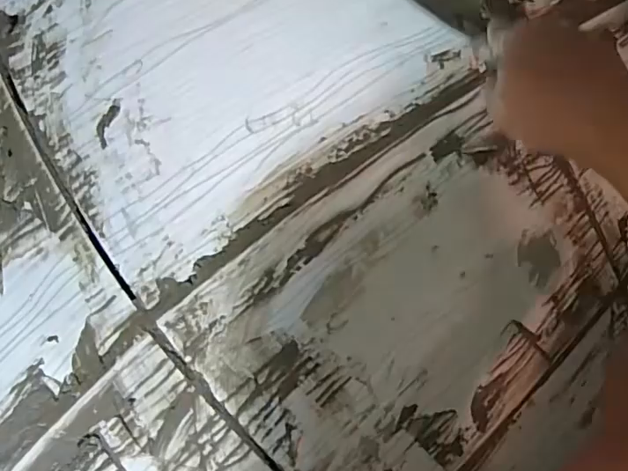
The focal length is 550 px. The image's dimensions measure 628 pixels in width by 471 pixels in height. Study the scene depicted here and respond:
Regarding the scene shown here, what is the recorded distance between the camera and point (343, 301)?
38.4 cm

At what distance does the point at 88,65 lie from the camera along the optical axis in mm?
322

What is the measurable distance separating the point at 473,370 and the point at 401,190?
0.158 meters

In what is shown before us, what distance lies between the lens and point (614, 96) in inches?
9.16

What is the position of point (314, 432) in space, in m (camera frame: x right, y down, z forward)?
(-0.006, 0.138, 0.372)

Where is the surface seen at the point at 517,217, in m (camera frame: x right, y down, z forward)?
(0.171, -0.016, 0.436)

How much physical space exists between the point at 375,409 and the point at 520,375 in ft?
0.461

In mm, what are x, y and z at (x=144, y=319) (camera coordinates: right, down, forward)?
(-113, 51, 340)

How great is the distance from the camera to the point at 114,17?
324 mm

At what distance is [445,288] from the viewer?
412 millimetres

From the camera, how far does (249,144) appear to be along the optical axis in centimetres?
36.4

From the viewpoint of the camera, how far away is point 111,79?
1.076ft

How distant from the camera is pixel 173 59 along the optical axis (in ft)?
1.126

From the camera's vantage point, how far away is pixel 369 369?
38.6cm
